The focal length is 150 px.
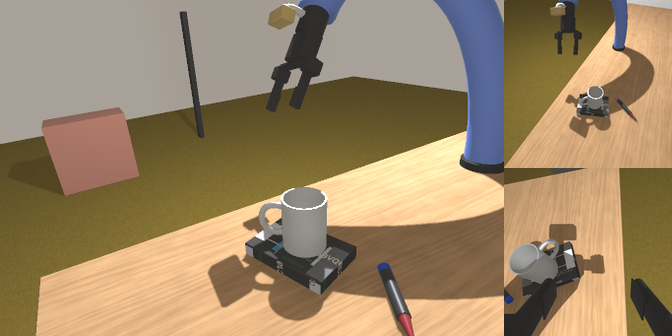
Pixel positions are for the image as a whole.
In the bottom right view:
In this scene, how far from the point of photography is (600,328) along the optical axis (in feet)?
0.994

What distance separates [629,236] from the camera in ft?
4.093

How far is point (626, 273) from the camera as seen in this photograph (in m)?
1.127

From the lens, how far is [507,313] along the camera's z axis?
375 mm

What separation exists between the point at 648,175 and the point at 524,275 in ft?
5.302

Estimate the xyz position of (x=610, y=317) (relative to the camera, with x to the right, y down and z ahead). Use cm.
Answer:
(4.9, 13.7, 30.5)

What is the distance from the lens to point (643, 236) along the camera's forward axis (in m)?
1.211

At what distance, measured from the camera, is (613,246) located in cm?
36.9

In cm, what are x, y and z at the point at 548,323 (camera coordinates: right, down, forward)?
(-8.8, 16.3, 33.6)

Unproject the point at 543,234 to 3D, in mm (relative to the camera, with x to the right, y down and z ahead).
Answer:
(-133, -53, 450)

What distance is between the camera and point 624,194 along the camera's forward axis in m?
1.450

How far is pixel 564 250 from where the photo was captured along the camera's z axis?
0.378 metres

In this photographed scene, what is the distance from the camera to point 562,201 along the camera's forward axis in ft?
1.593
